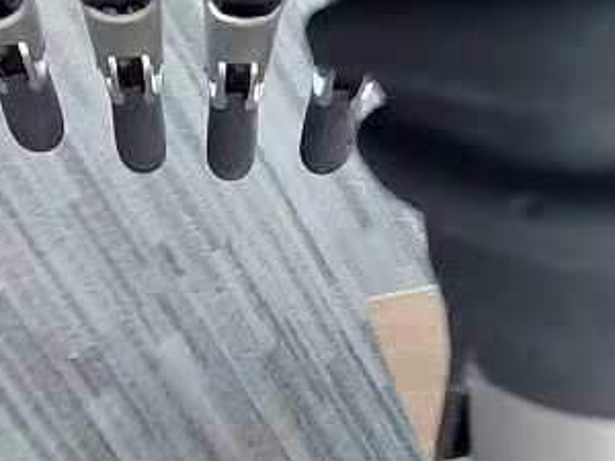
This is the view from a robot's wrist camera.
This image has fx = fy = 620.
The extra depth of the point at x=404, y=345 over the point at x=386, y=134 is 757 millimeters.
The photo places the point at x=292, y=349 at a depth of 817 millimeters.
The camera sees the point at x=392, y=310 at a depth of 814 millimeters.
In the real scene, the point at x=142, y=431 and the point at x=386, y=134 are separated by 644 millimeters, point to point.
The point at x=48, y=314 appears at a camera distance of 597 millimeters.
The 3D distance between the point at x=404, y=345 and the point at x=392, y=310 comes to 50 millimeters.
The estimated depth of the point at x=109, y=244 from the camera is 666 millimeters.
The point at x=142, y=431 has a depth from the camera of 639 millimeters.
